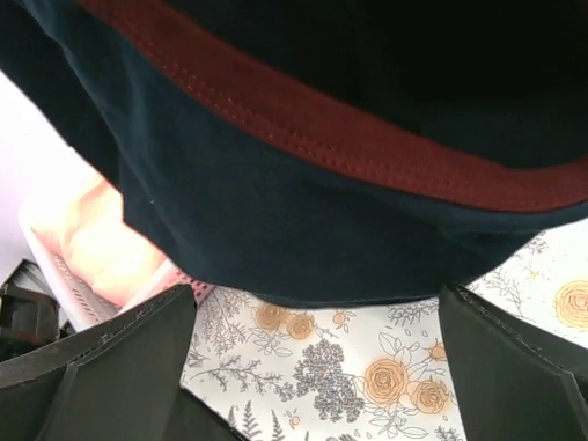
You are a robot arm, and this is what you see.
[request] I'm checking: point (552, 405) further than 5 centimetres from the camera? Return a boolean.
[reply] True
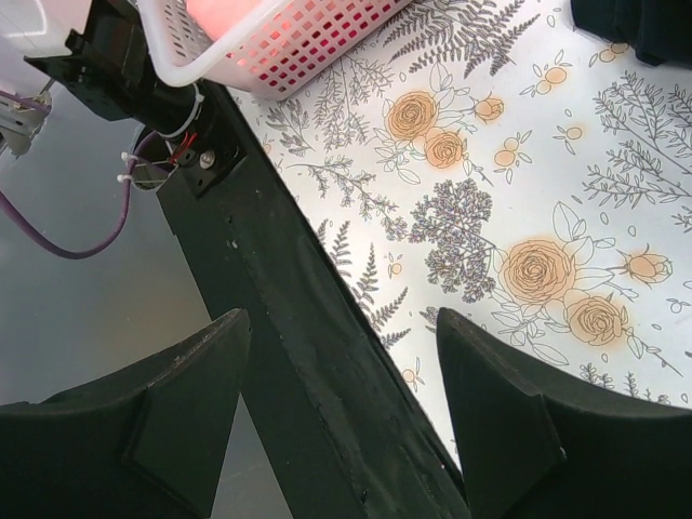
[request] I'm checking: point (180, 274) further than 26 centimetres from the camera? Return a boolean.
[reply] True
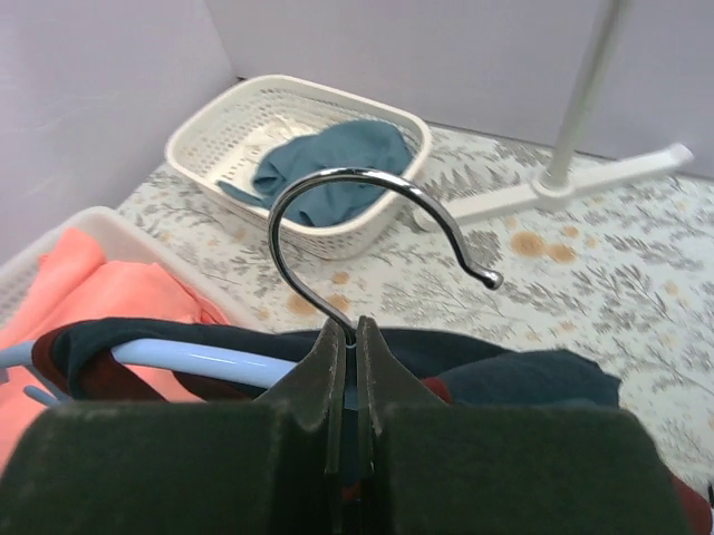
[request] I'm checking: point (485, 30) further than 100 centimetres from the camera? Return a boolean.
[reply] False
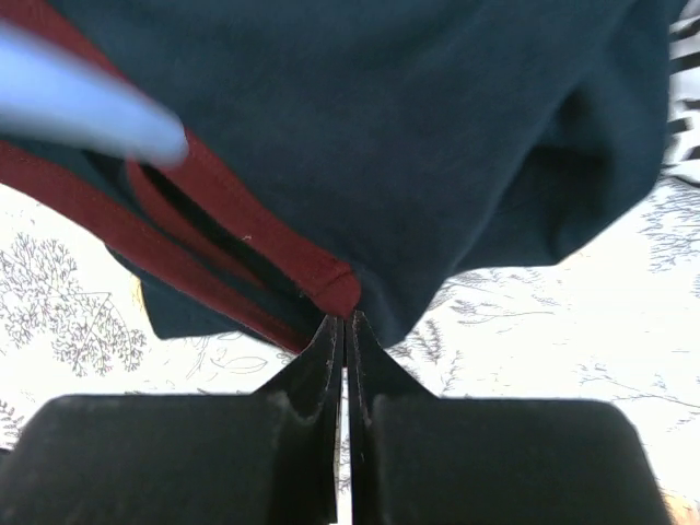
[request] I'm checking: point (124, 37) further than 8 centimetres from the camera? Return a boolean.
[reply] True
